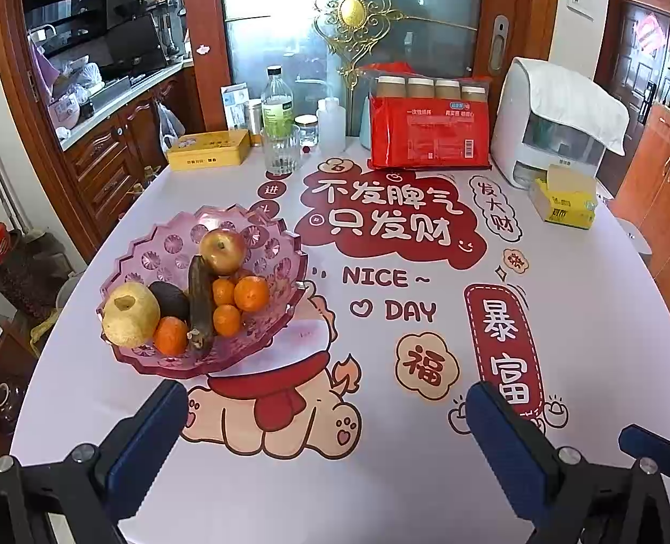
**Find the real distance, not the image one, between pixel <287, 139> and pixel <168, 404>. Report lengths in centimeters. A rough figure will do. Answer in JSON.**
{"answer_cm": 62}

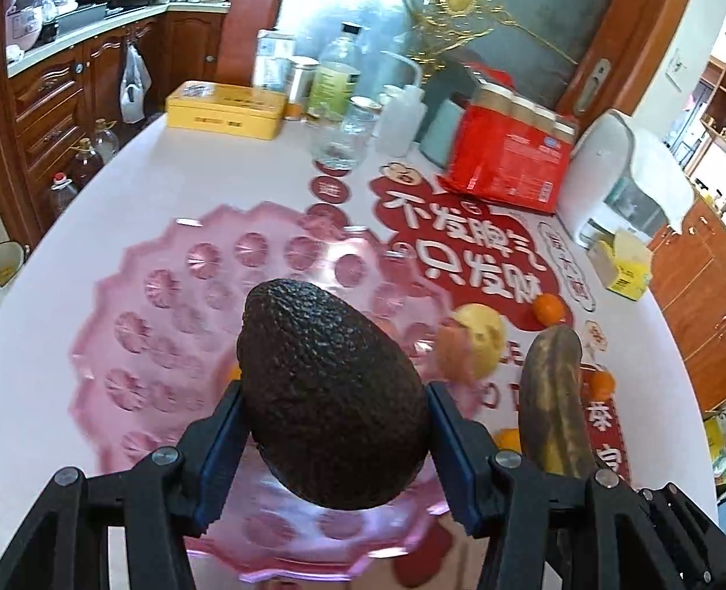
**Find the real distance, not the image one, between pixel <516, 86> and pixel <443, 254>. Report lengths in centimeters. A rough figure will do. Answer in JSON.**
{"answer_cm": 47}

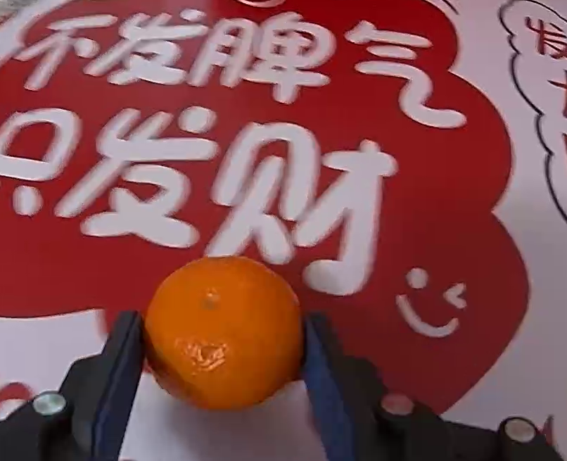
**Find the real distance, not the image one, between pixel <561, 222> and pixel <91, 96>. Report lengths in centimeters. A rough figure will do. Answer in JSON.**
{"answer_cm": 25}

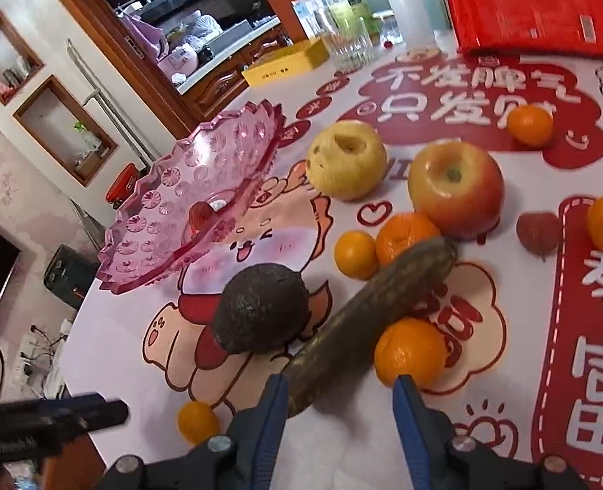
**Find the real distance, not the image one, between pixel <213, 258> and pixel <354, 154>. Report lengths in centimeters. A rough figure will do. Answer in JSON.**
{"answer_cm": 18}

